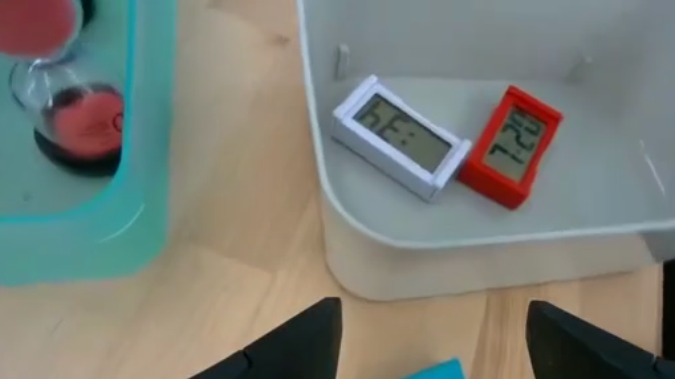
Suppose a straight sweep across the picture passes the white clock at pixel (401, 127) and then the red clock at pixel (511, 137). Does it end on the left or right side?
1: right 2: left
1
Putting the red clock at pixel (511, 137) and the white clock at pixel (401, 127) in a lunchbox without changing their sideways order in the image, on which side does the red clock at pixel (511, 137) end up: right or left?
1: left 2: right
2
